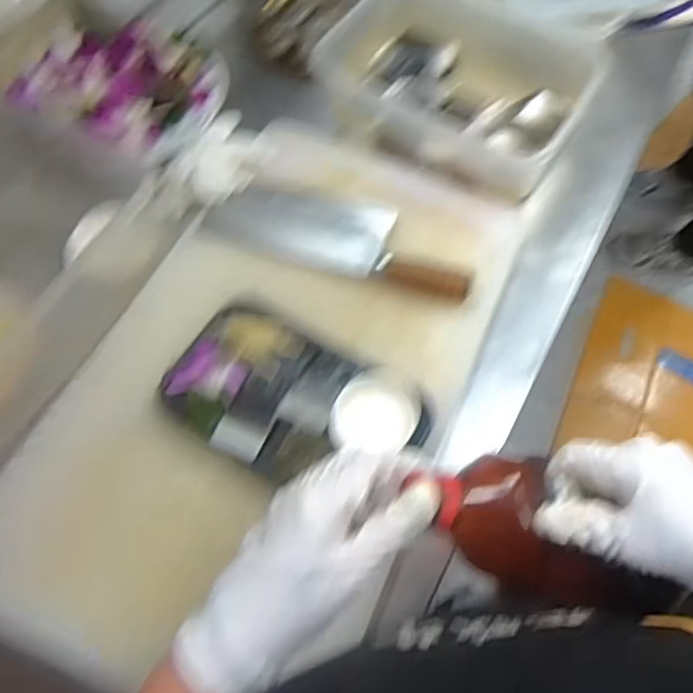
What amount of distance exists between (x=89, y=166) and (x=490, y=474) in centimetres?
50.0

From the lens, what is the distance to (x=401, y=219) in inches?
24.72

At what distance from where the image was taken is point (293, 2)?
0.765m

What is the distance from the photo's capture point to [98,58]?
64.8cm

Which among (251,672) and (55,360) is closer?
(251,672)

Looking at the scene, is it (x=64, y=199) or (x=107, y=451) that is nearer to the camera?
(x=107, y=451)

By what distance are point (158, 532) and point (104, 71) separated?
0.467m

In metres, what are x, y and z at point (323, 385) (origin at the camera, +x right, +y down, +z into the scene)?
(-0.014, 0.030, 0.560)

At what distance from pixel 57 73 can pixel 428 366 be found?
499 mm

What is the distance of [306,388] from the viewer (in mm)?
563

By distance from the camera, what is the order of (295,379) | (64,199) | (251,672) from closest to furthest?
(251,672), (295,379), (64,199)

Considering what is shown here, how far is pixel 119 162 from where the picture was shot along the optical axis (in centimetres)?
65.4

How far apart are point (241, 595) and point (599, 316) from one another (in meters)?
1.264

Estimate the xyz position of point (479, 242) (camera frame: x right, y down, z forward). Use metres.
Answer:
(0.151, -0.118, 0.627)

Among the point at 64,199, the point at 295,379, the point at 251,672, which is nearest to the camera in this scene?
the point at 251,672

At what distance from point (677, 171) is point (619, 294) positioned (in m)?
0.435

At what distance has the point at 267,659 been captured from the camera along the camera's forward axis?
33.0 cm

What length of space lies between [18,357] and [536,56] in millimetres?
655

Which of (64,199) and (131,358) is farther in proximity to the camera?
(64,199)

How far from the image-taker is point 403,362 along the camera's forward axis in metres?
0.578

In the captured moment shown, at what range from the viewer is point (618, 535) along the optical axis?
12.77 inches

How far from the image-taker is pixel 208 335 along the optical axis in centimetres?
59.8

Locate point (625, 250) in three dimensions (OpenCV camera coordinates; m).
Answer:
(0.731, -0.251, 1.398)
